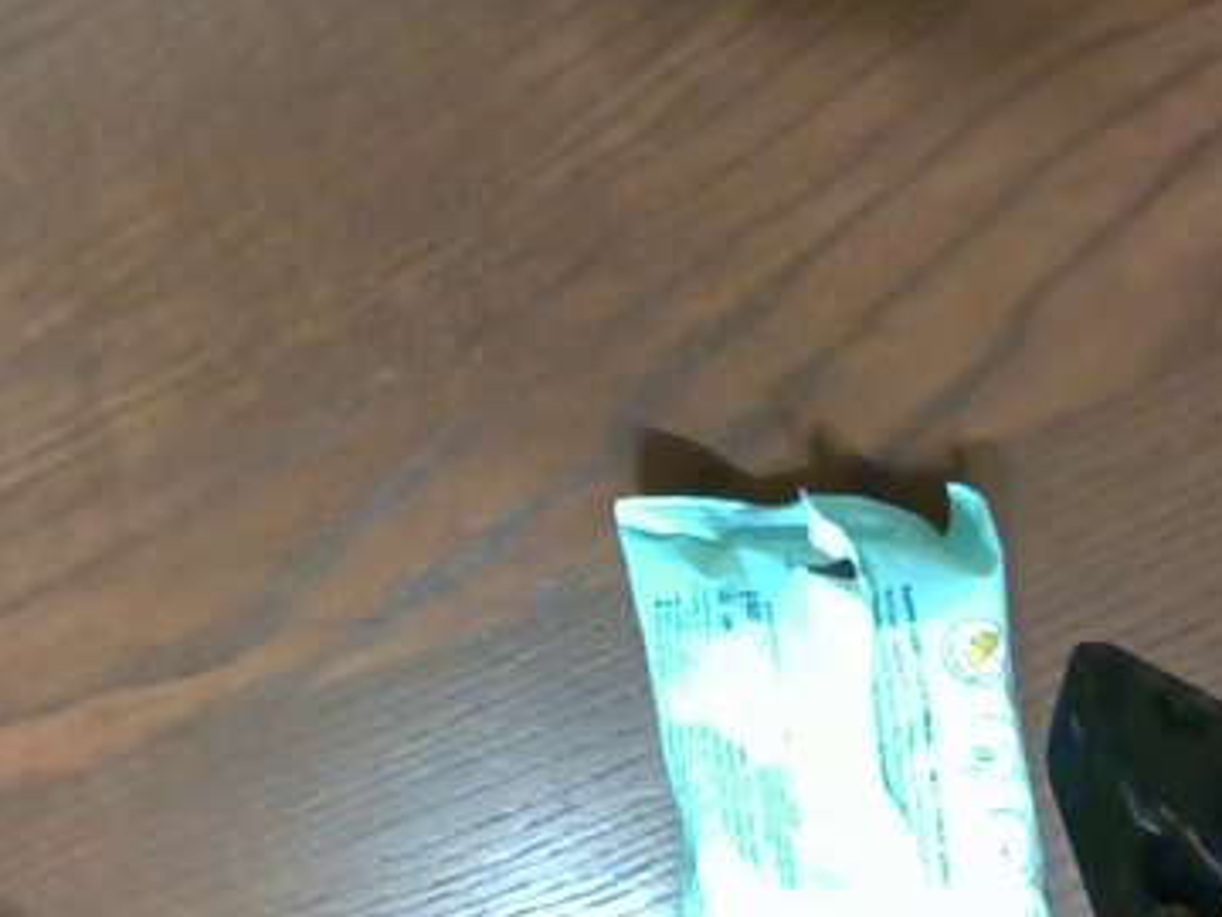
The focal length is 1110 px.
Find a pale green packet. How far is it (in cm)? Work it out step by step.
Pixel: (826, 613)
Edge pixels: (666, 760), (1016, 710)
Apparent span = sqrt((1016 - 666)^2 + (760 - 710)^2) = 354 px
True span: about 6.9 cm
Depth = focal length * true span / apparent span = 1110 * 6.9 / 354 = 21.6 cm
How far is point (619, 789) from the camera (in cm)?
25.4
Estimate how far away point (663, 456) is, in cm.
25.3
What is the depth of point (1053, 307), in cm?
23.2
